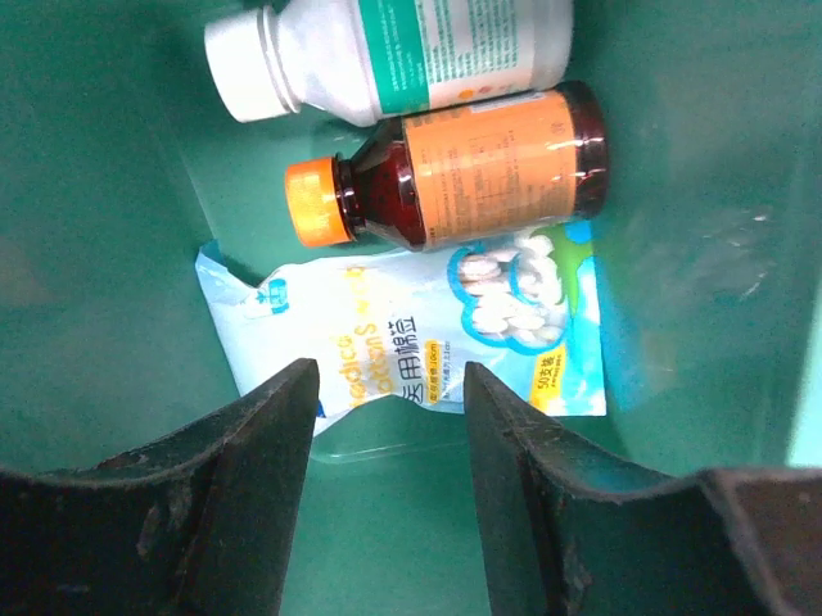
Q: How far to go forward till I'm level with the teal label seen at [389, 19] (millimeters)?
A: Looking down the gripper's axis, the fingertips are behind the teal label seen at [389, 19] by 59 millimeters.
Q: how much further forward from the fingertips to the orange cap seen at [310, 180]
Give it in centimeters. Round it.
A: The forward offset of the orange cap seen at [310, 180] from the gripper's fingertips along the tool axis is 5 centimeters.
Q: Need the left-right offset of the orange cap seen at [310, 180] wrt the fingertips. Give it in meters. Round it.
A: The sideways correction needed to align the end effector with the orange cap seen at [310, 180] is 0.03 meters to the left.
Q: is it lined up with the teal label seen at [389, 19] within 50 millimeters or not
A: No.
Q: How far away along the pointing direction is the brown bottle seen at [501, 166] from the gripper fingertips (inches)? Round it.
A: The fingertips would draw even with the brown bottle seen at [501, 166] after a forward move of 2 inches.
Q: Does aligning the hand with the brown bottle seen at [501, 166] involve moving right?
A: Yes.
